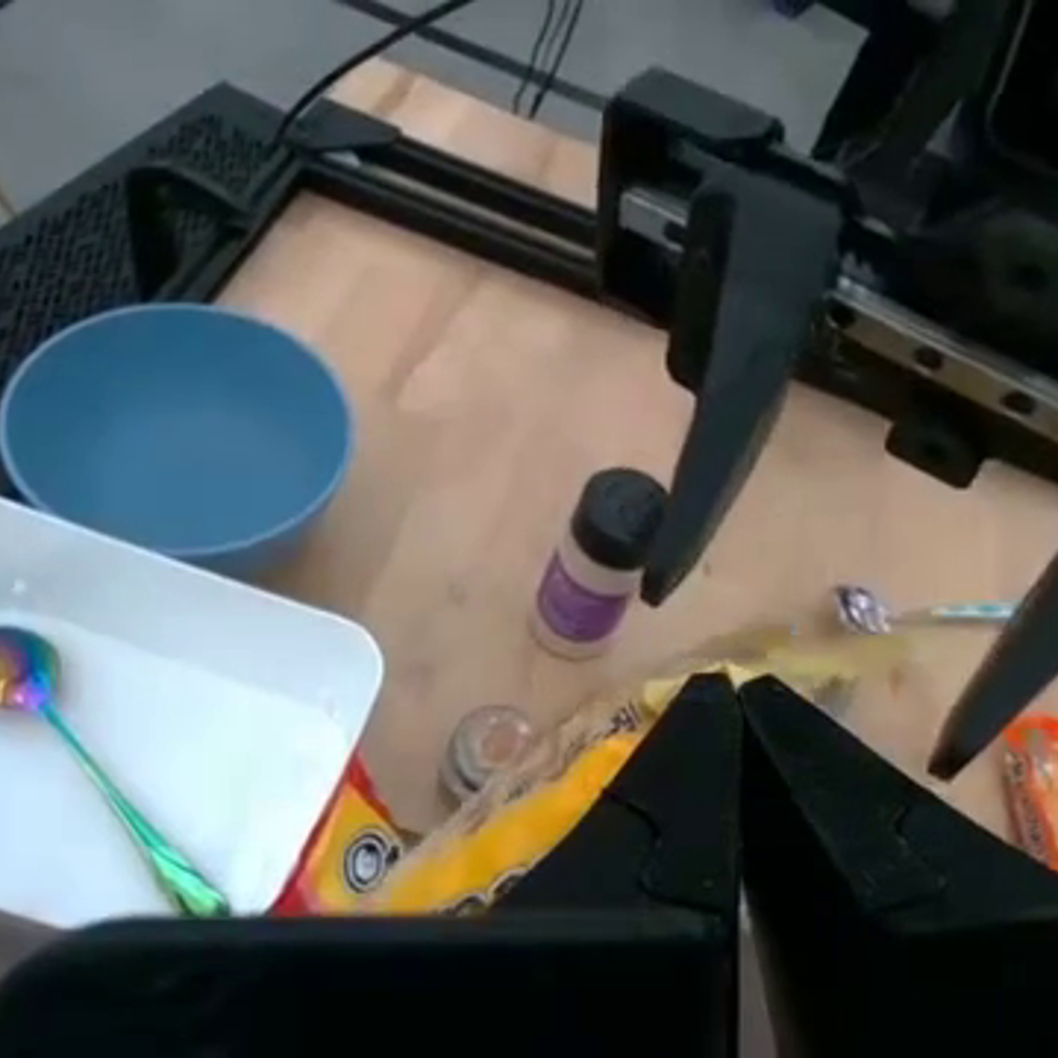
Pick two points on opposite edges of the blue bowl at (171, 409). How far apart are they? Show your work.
Physical size ≈ 14.9 cm
Opposite edges: (19, 369), (340, 483)
Size in the image = √((340 − 19)² + (483 − 369)²) = 341 px
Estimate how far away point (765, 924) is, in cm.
8.7
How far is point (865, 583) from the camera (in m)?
0.604
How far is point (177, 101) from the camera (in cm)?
189.6
